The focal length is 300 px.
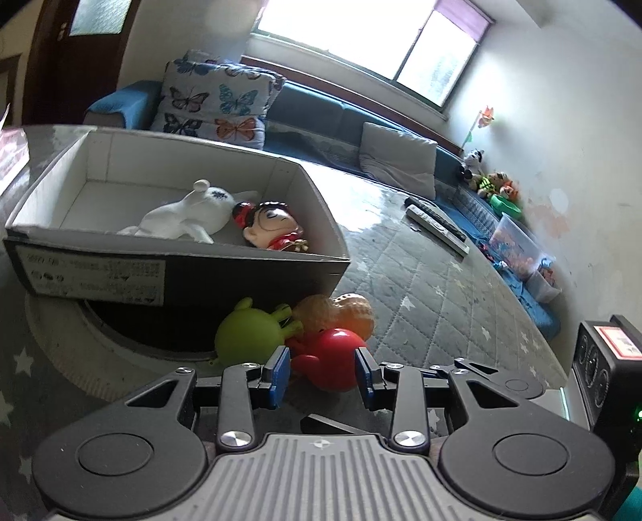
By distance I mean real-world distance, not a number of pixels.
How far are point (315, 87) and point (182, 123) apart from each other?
1151 mm

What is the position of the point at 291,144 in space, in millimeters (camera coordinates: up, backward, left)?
(808, -1624, 190)

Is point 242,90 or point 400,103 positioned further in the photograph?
point 400,103

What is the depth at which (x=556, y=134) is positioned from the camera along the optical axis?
149.1 centimetres

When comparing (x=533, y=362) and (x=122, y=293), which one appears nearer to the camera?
(x=122, y=293)

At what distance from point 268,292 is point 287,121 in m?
1.713

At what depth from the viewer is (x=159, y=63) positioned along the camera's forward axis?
53.01 inches

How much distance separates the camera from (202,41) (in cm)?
133.0

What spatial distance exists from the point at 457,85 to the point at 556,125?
129.6cm

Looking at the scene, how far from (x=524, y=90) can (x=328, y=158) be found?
186.0 centimetres

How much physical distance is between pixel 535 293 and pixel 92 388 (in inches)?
77.42

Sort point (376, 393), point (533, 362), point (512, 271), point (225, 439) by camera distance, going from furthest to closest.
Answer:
point (512, 271), point (533, 362), point (376, 393), point (225, 439)

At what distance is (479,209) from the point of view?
1.939m

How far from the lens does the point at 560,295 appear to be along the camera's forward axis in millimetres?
1505

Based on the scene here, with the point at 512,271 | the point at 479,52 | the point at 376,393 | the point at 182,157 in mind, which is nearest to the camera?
the point at 376,393

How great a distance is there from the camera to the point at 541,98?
1.549 meters

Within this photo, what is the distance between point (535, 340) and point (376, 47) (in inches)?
108.82

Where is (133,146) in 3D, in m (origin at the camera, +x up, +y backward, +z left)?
(0.152, -0.262, 0.214)

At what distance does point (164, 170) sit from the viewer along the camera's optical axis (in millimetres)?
299

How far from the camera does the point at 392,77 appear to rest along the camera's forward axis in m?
2.285

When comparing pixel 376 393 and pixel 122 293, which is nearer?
pixel 376 393

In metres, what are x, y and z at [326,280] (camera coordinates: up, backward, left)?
(0.001, -0.244, -0.003)

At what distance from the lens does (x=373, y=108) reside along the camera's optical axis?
2.081 metres
